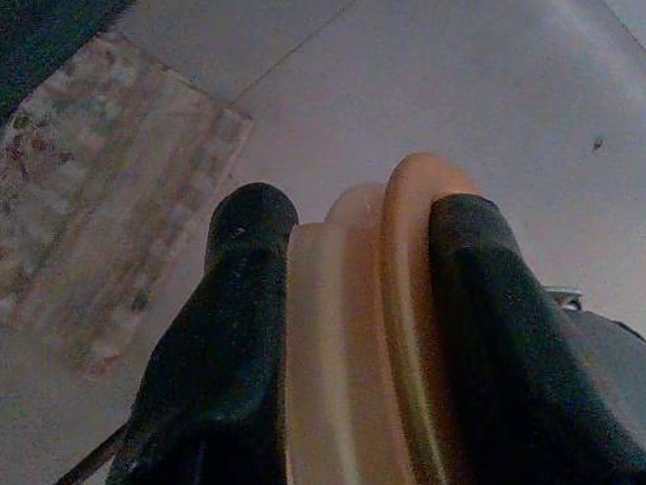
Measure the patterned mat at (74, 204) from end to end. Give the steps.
Real span ≈ 42.3 cm
Edges: (1, 319), (163, 67)
Span in pixels = sqrt((163 - 1)^2 + (319 - 67)^2) = 300 px
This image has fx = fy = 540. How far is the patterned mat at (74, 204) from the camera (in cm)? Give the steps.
Distance from the camera = focal length * real span / span in pixels = 540 * 42.3 / 300 = 76.1 cm
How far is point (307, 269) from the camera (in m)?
0.079
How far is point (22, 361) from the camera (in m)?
0.752
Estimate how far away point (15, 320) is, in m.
0.748
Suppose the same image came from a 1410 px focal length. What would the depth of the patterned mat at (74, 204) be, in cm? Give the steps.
Distance from the camera = focal length * real span / span in pixels = 1410 * 42.3 / 300 = 198.8 cm
